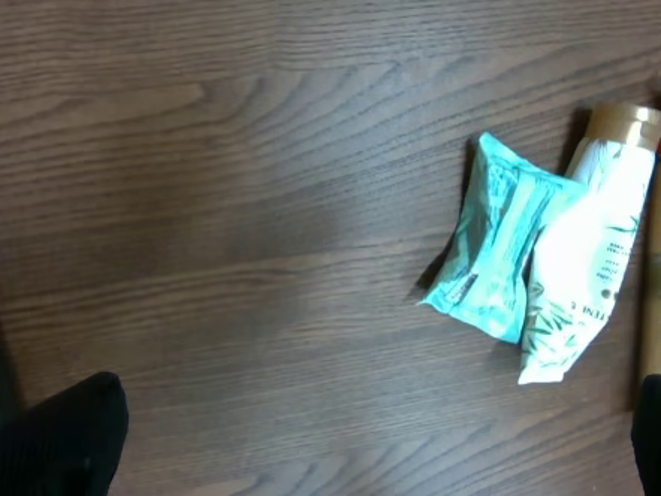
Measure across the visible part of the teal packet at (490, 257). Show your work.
True size ≈ 11.6 cm
Endpoints: (462, 320), (531, 167)
Apparent size = √((531 − 462)² + (320 − 167)²) = 168 px
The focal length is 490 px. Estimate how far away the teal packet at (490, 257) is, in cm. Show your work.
Distance from the camera = focal length × true size / apparent size = 490 × 11.6 / 168 = 33.8 cm
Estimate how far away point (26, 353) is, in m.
0.326
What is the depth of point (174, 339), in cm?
34.0
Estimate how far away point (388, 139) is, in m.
0.343
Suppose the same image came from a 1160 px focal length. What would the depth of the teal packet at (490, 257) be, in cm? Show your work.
Distance from the camera = focal length × true size / apparent size = 1160 × 11.6 / 168 = 80.1 cm
